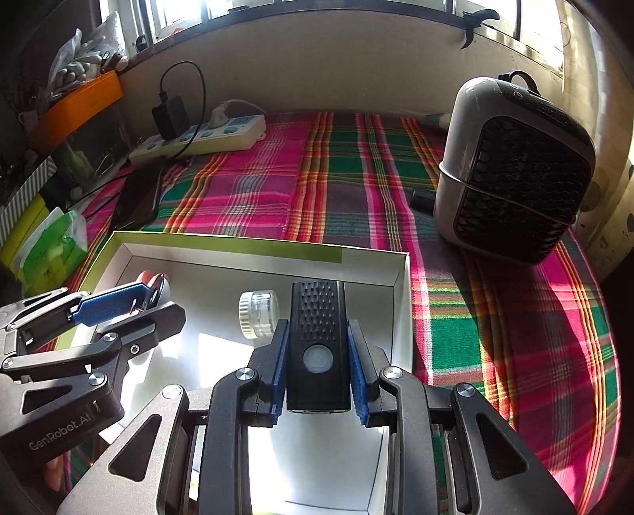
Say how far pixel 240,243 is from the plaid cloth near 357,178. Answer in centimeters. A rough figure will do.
14 cm.
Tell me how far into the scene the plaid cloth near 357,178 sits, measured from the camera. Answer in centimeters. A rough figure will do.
23 cm.
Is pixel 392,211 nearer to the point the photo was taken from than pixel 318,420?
No.
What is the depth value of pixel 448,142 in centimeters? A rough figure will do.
13 cm.
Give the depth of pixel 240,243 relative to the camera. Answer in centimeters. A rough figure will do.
15 cm.
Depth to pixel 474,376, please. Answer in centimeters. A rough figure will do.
12 cm.
